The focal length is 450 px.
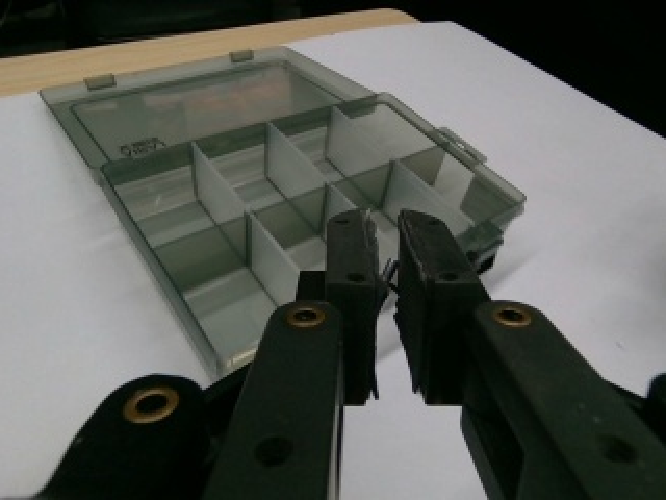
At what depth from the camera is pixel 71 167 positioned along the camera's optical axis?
288mm

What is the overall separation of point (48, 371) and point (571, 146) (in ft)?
1.35

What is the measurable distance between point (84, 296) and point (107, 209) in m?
0.06

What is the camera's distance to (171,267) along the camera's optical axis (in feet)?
0.71

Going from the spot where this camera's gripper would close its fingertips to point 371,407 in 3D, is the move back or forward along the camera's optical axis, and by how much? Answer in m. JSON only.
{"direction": "forward", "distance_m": 0.092}

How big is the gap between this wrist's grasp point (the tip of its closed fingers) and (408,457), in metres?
0.12

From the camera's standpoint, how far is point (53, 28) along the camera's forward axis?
181.4 centimetres

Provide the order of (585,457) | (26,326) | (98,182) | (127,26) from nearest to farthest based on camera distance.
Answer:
(585,457) < (26,326) < (98,182) < (127,26)

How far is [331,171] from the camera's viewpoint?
1.037 feet

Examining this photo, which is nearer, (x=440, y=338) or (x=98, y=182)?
(x=440, y=338)

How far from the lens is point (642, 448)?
0.154 ft

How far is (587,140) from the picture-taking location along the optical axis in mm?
403

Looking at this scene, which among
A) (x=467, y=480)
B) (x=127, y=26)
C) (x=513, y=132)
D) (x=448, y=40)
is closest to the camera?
(x=467, y=480)

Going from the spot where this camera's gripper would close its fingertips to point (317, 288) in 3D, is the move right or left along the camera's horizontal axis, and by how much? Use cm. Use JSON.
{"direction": "left", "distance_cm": 1.8}

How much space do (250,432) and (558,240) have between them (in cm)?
30.1

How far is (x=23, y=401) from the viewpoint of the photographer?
18.9 cm

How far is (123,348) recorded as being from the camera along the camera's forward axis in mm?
210

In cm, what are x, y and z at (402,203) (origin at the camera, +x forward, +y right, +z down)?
(27.3, 4.3, -2.8)

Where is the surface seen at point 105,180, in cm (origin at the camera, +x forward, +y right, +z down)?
(22.5, -11.1, -3.4)

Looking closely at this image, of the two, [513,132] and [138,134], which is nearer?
[138,134]

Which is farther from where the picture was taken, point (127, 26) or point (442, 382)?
point (127, 26)

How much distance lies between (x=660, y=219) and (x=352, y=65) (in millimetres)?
297

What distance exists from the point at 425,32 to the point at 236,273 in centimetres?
41.7

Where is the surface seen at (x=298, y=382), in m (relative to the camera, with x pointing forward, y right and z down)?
(0.059, -0.004, 0.017)

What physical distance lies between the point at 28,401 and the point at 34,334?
0.107ft

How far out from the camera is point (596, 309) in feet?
0.86

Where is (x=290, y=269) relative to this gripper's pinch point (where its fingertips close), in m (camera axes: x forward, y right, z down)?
(0.092, -0.034, 0.001)
